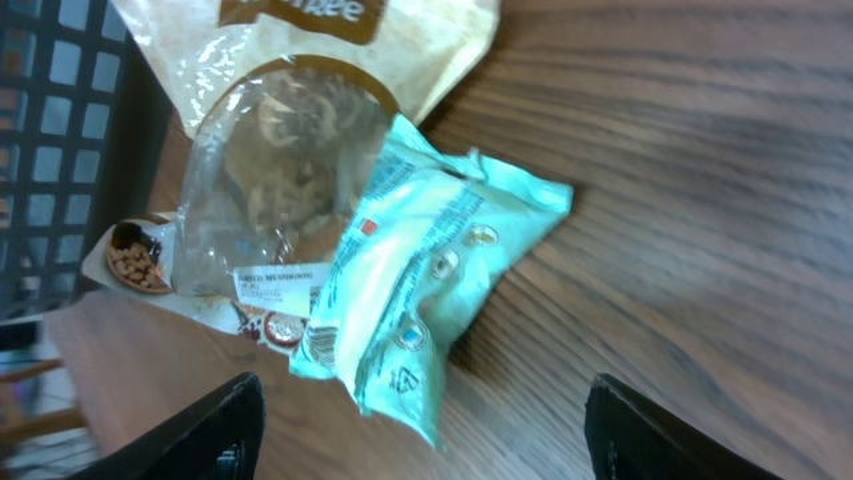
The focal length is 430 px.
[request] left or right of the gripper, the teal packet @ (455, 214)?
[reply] right
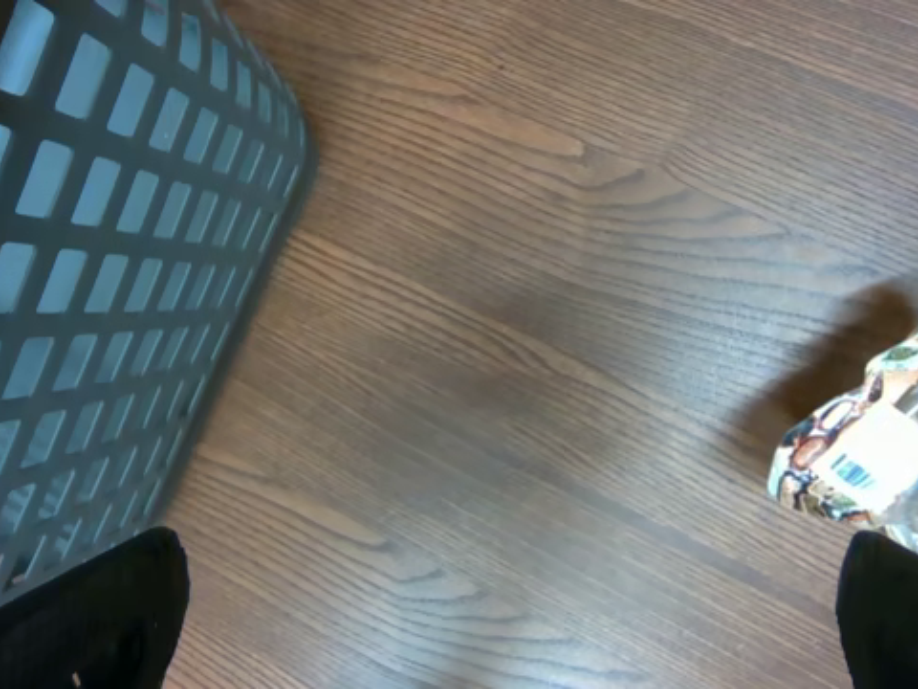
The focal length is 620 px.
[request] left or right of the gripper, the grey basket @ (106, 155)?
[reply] left
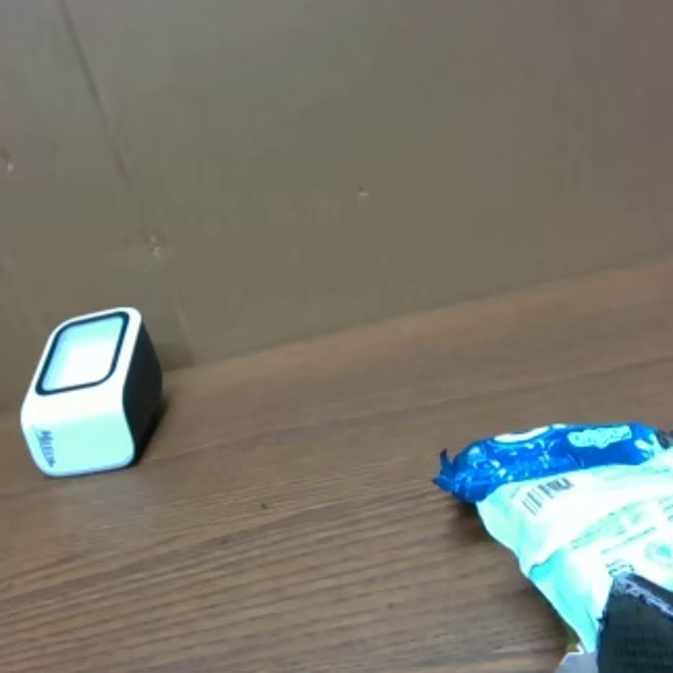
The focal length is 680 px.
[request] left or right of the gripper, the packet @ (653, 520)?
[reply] right
